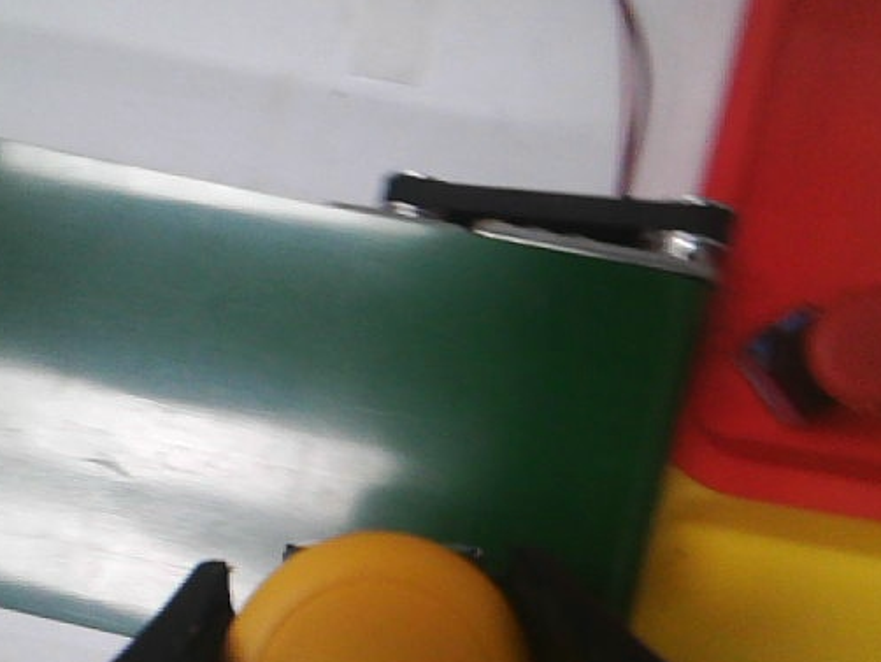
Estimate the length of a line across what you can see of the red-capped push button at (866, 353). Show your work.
Actual span ≈ 3.5 cm
Endpoints: (866, 290), (866, 408)
Apparent span = 408 − 290 = 118 px
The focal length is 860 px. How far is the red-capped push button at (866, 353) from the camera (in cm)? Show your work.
Distance = focal length × actual span ÷ apparent span = 860 × 3.5 ÷ 118 = 25.5 cm
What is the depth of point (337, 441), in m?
0.274
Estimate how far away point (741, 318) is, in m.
0.335
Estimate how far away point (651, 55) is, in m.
0.361
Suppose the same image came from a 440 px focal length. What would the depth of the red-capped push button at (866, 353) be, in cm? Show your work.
Distance = focal length × actual span ÷ apparent span = 440 × 3.5 ÷ 118 = 13.1 cm
